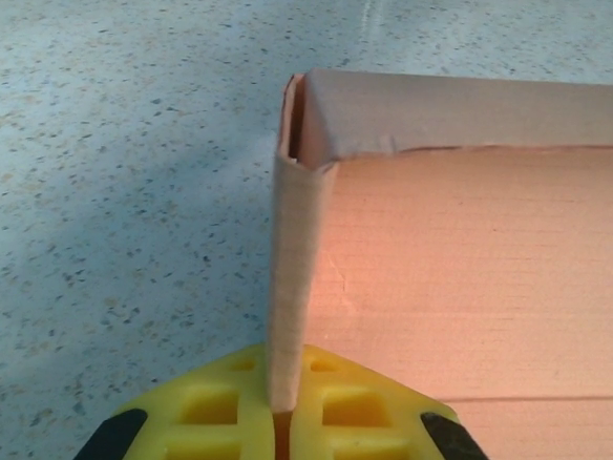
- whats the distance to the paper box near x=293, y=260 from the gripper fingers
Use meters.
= 0.049
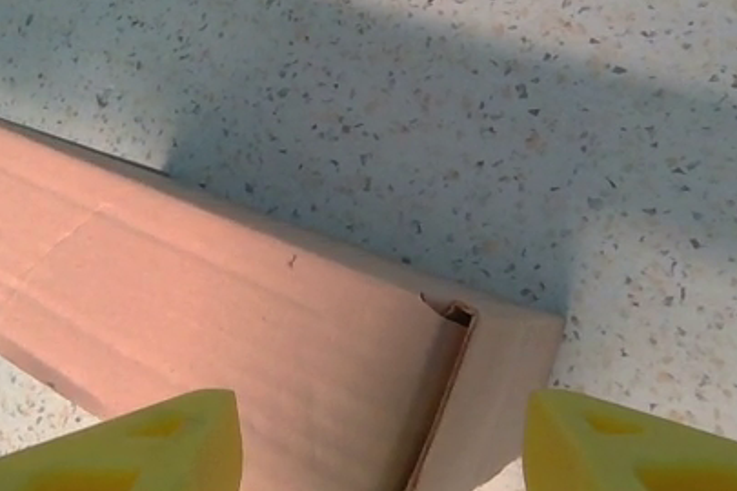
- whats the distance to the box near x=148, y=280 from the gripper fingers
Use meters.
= 0.057
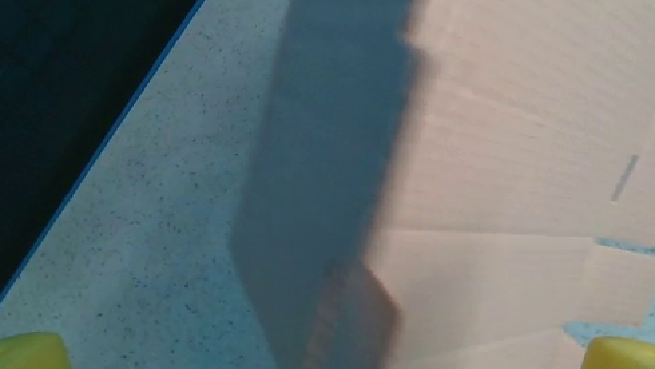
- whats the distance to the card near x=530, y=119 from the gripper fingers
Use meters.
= 0.092
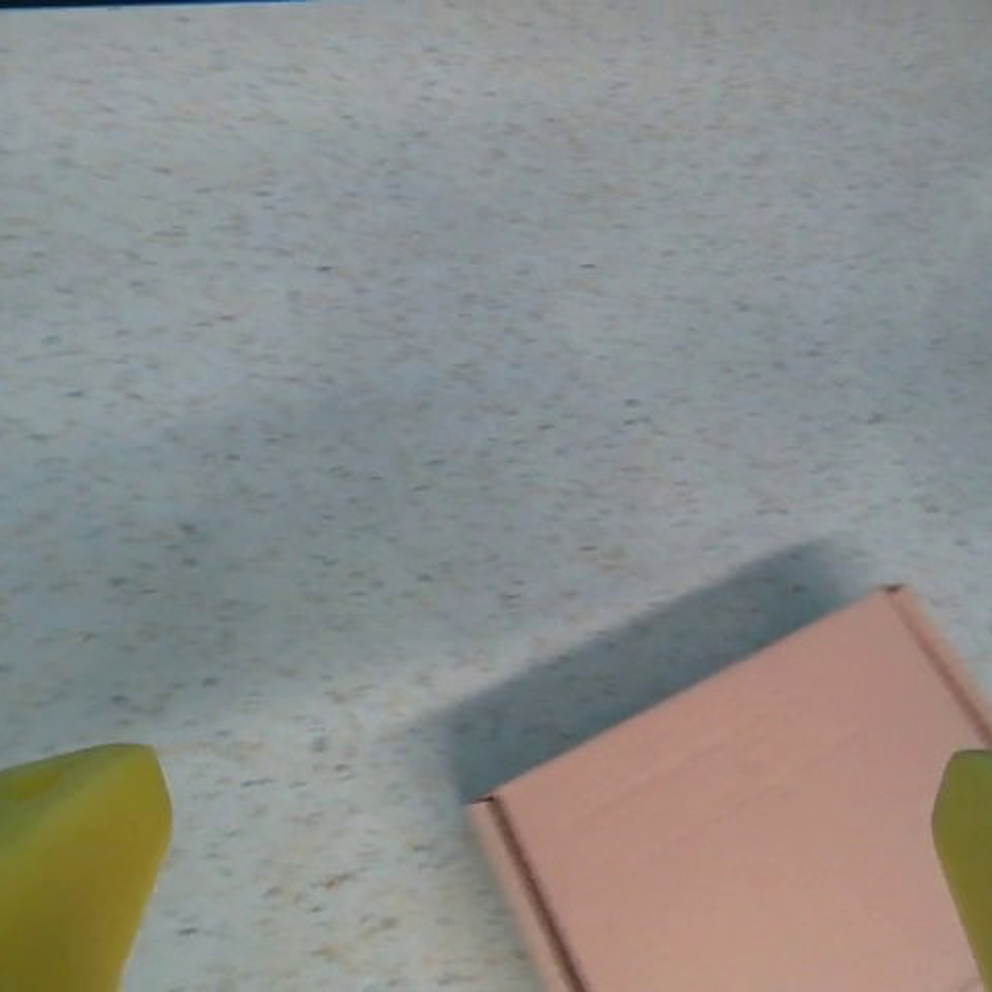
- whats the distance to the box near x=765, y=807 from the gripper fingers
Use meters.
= 0.151
